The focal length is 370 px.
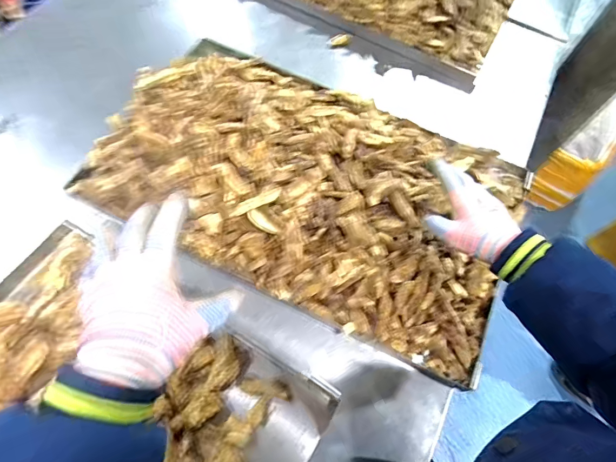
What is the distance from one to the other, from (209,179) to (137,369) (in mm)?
397

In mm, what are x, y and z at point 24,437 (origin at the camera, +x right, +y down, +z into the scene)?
(-155, 113, 213)

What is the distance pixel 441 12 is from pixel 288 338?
734mm

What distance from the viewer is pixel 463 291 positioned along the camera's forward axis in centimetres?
56.1

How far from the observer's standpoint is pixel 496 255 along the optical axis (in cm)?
41.2

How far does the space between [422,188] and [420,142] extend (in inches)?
5.27

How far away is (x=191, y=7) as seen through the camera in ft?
2.897

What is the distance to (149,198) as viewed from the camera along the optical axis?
24.17 inches

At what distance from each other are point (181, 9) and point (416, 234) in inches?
29.65

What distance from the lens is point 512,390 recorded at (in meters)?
1.200

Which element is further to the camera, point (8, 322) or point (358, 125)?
point (358, 125)

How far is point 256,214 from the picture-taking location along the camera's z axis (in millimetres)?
570

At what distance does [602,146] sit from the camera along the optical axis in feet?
3.940

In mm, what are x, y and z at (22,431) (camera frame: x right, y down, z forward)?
(-158, 111, 216)

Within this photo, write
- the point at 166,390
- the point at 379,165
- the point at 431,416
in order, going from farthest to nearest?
the point at 379,165 → the point at 431,416 → the point at 166,390

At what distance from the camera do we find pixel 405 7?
0.773 meters

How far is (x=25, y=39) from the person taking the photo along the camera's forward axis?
2.424ft

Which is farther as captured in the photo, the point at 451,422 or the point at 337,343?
the point at 451,422

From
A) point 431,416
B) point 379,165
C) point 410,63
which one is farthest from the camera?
point 410,63

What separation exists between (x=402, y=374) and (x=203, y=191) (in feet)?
1.379

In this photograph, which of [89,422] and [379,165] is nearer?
[89,422]

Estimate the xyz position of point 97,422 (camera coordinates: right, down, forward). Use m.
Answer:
(-0.122, 0.112, 0.225)

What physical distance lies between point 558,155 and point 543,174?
0.091 metres
